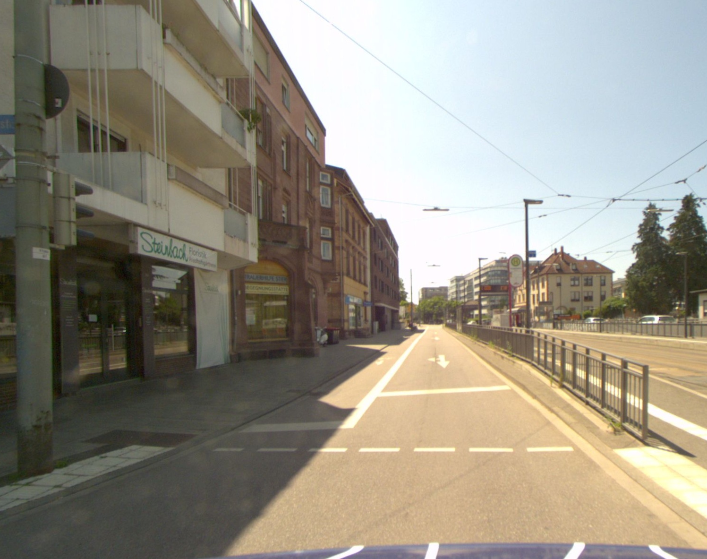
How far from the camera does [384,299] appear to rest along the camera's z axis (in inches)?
2428

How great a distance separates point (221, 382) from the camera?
12222 mm

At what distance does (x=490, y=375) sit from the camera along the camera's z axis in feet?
38.2

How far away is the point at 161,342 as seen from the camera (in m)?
13.1

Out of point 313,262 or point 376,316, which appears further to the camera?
point 376,316

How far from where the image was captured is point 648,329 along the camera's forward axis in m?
24.3

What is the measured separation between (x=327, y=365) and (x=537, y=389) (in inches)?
369

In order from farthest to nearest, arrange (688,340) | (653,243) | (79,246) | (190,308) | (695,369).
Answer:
(653,243) > (688,340) > (190,308) > (695,369) > (79,246)

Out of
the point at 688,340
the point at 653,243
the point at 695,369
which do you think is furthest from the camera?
the point at 653,243

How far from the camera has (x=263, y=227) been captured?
18225mm

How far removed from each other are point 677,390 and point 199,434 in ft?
31.0

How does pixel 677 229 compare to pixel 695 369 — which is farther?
pixel 677 229

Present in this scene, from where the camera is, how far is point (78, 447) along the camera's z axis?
6.52 meters

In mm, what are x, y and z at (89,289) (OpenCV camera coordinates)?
(-5384, 295, 10355)

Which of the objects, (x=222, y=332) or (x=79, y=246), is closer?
(x=79, y=246)

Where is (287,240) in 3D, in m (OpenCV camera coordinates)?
(-2.51, -1.52, 18.91)

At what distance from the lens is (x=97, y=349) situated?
11527 mm

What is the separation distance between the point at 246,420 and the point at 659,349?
724 inches

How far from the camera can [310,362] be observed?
17.4m

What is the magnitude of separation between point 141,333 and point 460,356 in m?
11.6

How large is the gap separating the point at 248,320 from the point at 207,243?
678cm

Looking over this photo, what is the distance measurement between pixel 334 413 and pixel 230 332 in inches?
349

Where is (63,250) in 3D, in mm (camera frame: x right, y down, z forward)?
(-3129, -267, 5576)
